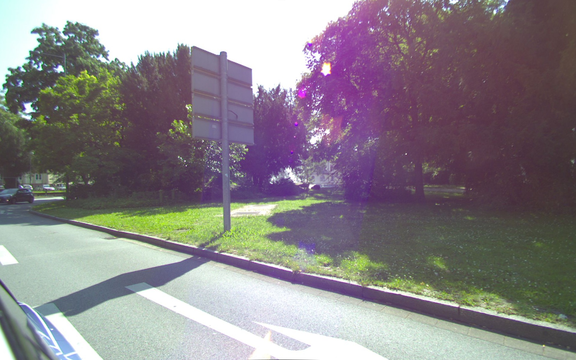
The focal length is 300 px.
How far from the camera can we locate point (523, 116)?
8445mm

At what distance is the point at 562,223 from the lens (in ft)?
25.0

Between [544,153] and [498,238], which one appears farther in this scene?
[544,153]

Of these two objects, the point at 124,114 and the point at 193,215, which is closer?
the point at 193,215

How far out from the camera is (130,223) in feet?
35.6

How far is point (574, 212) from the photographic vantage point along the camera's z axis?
892cm

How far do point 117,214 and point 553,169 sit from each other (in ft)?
56.7

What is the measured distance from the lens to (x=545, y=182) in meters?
10.1

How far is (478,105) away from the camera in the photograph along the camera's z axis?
32.2 ft

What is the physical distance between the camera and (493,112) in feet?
32.0

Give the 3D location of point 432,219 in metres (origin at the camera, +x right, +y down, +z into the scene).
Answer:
(4.46, 1.17, 8.97)

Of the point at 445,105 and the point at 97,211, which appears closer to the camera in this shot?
the point at 445,105

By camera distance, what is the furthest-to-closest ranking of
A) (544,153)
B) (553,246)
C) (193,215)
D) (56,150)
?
(56,150) → (193,215) → (544,153) → (553,246)

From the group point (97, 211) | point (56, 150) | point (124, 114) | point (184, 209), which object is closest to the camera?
point (184, 209)

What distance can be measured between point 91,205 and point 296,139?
15.7 metres

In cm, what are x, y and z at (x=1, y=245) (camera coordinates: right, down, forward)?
(-752, 172, 797)

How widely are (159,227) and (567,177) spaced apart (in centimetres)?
1357

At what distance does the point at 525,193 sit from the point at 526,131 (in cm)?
283

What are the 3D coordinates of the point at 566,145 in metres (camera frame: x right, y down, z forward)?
(7.74, -0.90, 8.18)

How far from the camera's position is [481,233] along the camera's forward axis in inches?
260

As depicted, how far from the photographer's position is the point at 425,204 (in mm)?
13471

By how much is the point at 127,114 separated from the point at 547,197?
23.1 m

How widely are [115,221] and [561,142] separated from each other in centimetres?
1459
